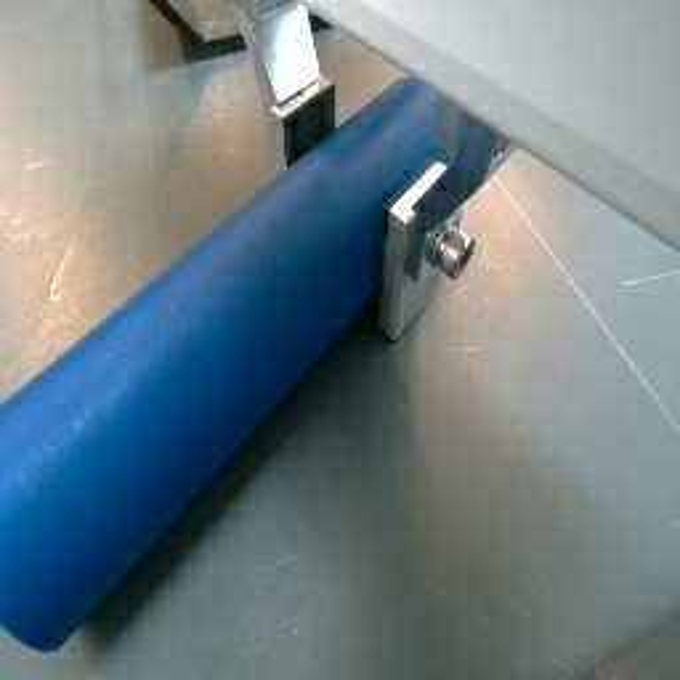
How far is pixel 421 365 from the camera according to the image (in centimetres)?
13.3

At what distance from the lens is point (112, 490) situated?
95mm

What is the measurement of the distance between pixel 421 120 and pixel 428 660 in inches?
4.86

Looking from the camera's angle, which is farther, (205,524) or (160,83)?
(160,83)

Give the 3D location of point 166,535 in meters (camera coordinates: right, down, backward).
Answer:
(-0.045, 0.039, -0.110)

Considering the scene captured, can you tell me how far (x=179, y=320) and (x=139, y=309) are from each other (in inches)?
0.47

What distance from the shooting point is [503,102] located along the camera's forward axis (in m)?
0.065

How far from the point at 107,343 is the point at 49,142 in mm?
138

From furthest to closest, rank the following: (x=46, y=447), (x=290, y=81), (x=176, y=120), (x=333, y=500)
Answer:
1. (x=176, y=120)
2. (x=290, y=81)
3. (x=333, y=500)
4. (x=46, y=447)

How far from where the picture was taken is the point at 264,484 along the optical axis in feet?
0.380

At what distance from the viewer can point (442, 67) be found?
0.069 metres

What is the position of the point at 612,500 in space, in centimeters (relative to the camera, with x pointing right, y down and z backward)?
(7.6, 3.3, -11.2)

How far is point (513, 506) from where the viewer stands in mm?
112

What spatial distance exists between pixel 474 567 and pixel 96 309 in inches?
5.38

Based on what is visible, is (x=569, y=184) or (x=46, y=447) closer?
(x=46, y=447)

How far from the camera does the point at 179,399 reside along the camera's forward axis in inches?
4.04

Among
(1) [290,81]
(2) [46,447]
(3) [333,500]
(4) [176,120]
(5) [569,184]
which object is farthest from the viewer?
(4) [176,120]

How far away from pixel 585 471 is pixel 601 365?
0.031 metres

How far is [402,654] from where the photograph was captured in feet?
0.316

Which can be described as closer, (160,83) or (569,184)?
(569,184)

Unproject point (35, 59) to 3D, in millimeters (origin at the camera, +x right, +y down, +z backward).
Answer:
(-165, -117, -228)

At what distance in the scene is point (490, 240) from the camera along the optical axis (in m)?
0.158
